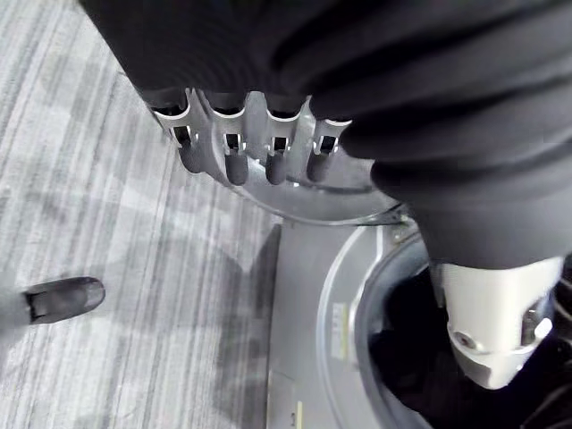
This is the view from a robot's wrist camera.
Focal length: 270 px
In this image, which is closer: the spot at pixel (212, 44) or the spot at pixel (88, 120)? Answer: spot at pixel (212, 44)
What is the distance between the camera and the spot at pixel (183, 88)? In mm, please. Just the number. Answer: 81
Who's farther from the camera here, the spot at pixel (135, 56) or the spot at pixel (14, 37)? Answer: spot at pixel (14, 37)
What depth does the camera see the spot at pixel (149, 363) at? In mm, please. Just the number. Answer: 519
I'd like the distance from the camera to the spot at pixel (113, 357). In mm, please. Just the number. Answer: 491
